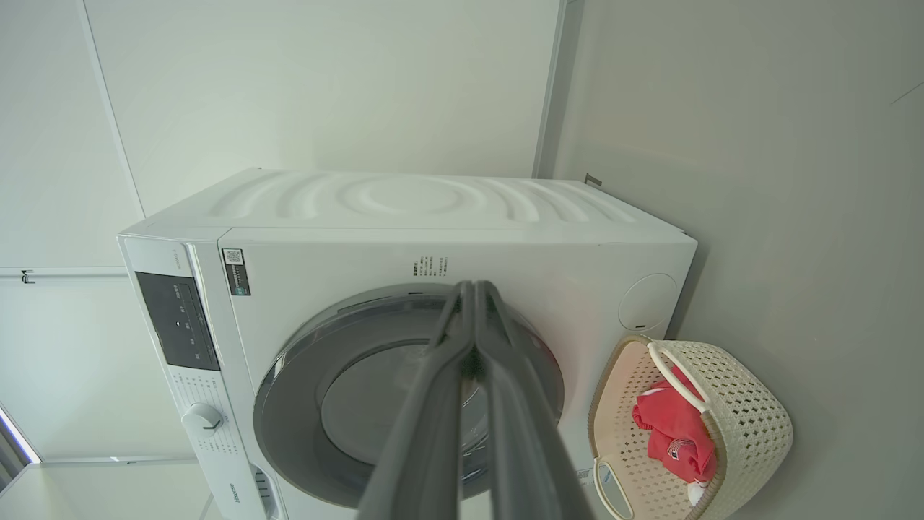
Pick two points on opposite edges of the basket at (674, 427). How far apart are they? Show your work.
True span ~ 29.0 cm
Edge pixels: (588, 427), (791, 427)
Apparent span = 791 - 588 = 203 px
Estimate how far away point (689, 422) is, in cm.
38.1
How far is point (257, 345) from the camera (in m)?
0.452
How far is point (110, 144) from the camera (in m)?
0.805
